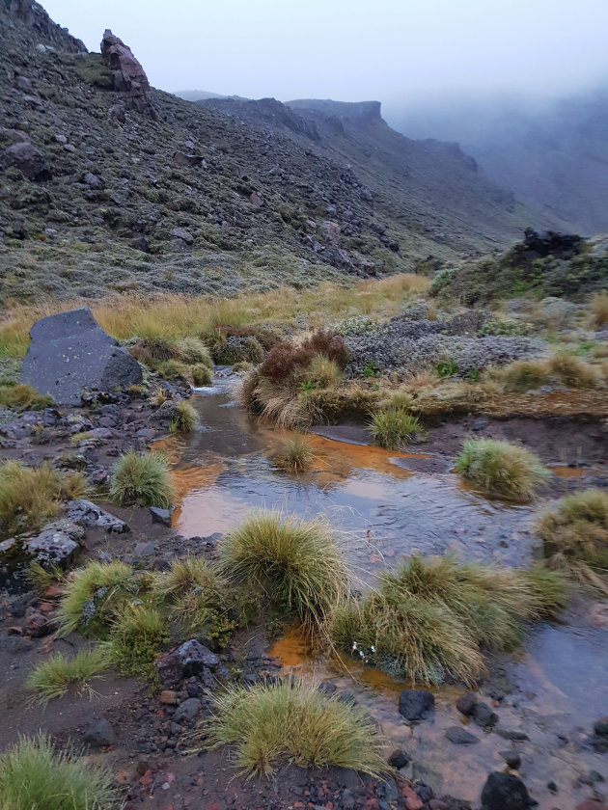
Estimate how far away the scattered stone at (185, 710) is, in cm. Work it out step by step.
Edges: (196, 698), (179, 723)
True span ~ 14.8 cm
Span in pixels = sqrt((196 - 179)**2 + (723 - 698)**2) = 30 px
Focal length ~ 530 px
Depth = focal length * true span / span in pixels = 530 * 14.8 / 30 = 261.5 cm
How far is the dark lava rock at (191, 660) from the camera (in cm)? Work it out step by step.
Edges: (159, 676), (217, 656)
True span ~ 32.6 cm
Span in pixels = sqrt((217 - 159)**2 + (676 - 656)**2) = 61 px
Depth = focal length * true span / span in pixels = 530 * 32.6 / 61 = 283.2 cm
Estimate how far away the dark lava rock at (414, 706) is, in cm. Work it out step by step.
Edges: (398, 706), (434, 706)
True span ~ 18.4 cm
Span in pixels = 434 - 398 = 36 px
Depth = focal length * true span / span in pixels = 530 * 18.4 / 36 = 270.9 cm
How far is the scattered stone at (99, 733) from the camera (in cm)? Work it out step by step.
Edges: (83, 735), (115, 735)
True span ~ 14.4 cm
Span in pixels = 115 - 83 = 32 px
Depth = focal length * true span / span in pixels = 530 * 14.4 / 32 = 238.5 cm
